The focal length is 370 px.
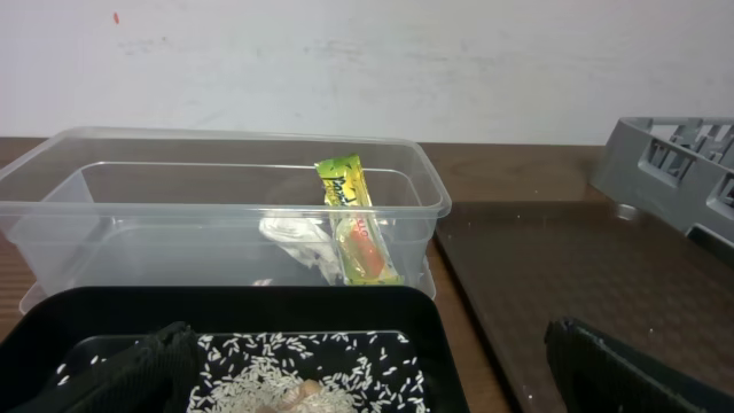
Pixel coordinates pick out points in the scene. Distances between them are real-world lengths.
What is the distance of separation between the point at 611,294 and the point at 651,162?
0.748 ft

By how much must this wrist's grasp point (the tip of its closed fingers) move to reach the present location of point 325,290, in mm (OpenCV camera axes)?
(-32, 28, 178)

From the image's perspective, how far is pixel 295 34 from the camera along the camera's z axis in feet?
1.696

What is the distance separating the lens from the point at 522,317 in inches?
12.64

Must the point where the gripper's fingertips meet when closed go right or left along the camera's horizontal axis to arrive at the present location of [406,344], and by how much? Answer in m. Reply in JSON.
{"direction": "right", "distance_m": 0.029}

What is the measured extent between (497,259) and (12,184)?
40.4 centimetres

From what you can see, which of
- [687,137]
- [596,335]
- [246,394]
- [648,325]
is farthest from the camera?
[687,137]

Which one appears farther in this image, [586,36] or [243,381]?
[586,36]

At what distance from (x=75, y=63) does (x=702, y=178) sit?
0.790m

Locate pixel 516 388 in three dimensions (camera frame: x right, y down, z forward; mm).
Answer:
(103, 127, 260)

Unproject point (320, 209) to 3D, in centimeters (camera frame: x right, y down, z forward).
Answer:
(-3.4, 0.2, 25.3)

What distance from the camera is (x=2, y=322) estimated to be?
27.2 cm

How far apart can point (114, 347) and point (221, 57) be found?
1.313 feet

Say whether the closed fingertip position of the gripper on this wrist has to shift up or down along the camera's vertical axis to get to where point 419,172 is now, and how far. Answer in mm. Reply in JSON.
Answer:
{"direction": "up", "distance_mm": 64}

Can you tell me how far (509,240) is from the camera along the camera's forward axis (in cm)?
41.5

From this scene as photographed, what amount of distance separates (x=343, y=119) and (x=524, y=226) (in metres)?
0.317

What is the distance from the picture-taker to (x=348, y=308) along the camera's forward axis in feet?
0.926

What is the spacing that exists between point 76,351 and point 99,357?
17 mm

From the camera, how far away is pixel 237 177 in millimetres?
369

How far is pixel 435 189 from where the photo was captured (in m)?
0.290

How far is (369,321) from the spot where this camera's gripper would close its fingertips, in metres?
0.203

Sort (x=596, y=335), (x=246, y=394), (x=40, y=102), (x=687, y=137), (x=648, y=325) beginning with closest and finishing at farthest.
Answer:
(x=596, y=335) < (x=246, y=394) < (x=648, y=325) < (x=40, y=102) < (x=687, y=137)

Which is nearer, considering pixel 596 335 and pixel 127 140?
pixel 596 335

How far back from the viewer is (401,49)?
551 mm

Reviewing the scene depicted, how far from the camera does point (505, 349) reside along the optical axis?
290 millimetres

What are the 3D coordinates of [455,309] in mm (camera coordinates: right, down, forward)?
(75, 89, 325)

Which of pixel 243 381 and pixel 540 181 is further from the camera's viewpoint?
pixel 540 181
